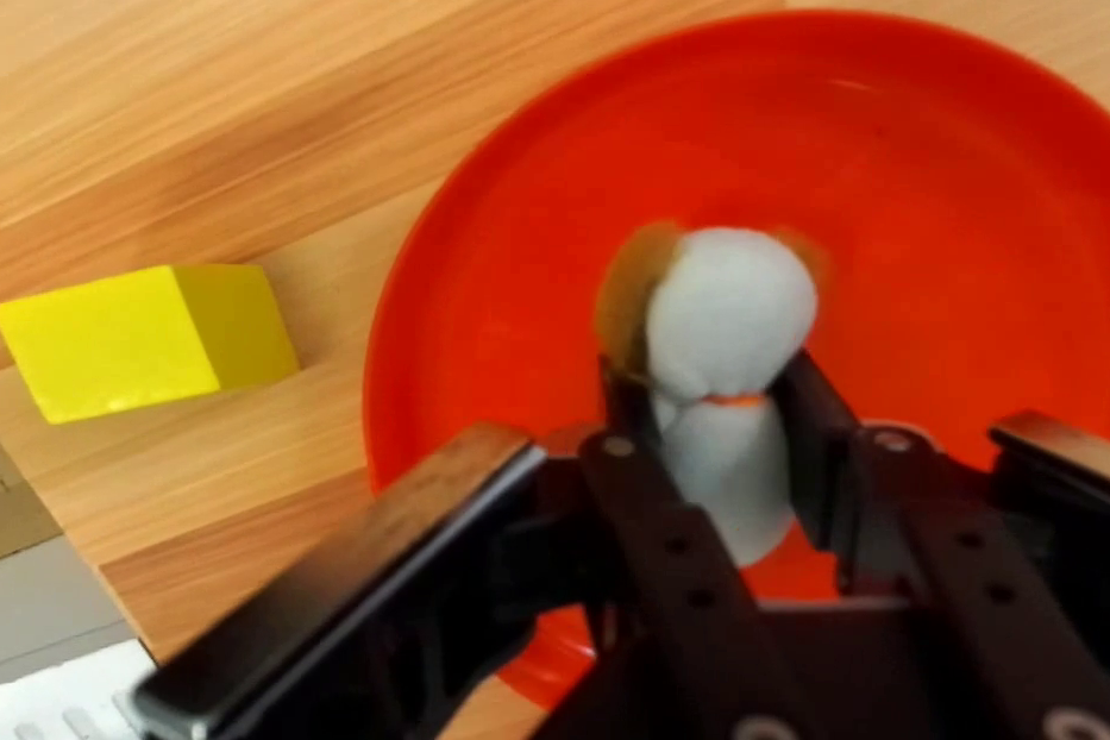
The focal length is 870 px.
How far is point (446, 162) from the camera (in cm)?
20.0
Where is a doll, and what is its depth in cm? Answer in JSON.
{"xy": [732, 314], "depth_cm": 15.5}
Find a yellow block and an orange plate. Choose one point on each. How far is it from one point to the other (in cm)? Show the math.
Yellow block: at (117, 347), depth ≈ 18.0 cm
Orange plate: at (1007, 240), depth ≈ 19.0 cm
Offset in the image plane ≈ 19.0 cm
Depth offset = 19.0 - 18.0 = 1.0 cm
Total distance = √(offset in the image plane² + depth offset²) = √(19.0² + 1.0²) = 19.0 cm
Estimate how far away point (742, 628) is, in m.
0.083
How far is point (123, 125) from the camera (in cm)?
20.3
